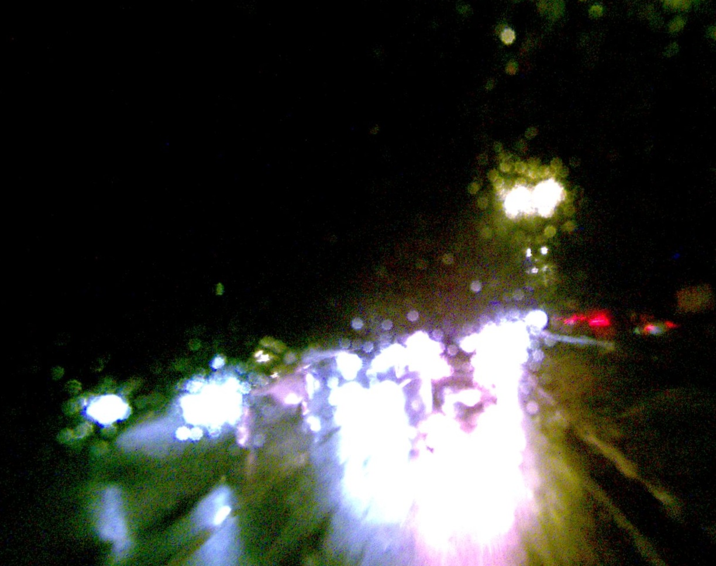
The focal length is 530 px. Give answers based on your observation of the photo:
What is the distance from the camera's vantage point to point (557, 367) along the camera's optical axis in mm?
16143

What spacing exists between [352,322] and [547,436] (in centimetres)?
5558

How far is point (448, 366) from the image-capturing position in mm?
11746

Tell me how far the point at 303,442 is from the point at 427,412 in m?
3.86

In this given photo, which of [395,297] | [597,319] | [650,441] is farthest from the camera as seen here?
[395,297]

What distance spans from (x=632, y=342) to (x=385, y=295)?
151 feet

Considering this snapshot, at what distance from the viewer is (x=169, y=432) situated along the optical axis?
707 cm

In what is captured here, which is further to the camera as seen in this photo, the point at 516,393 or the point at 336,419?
the point at 516,393

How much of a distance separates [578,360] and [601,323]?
49.5 m

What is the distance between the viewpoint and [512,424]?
8749mm

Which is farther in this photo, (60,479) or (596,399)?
(596,399)

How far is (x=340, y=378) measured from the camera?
20.2 m

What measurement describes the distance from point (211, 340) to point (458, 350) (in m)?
20.8

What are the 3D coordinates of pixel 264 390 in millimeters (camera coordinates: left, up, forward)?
(1415, -1635, 8341)

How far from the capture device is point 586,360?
15647 mm

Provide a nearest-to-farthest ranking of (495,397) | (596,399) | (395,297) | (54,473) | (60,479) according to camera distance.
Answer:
(60,479)
(54,473)
(596,399)
(495,397)
(395,297)

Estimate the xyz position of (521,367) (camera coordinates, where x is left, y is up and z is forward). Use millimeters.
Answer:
(-5977, -3060, 18803)

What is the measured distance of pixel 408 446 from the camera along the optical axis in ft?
24.9

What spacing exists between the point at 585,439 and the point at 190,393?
538cm

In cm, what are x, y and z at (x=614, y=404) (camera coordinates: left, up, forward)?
(-457, -213, 883)

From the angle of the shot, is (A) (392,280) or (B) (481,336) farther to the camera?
(A) (392,280)

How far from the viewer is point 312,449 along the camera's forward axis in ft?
25.1

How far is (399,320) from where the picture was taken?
66.5m
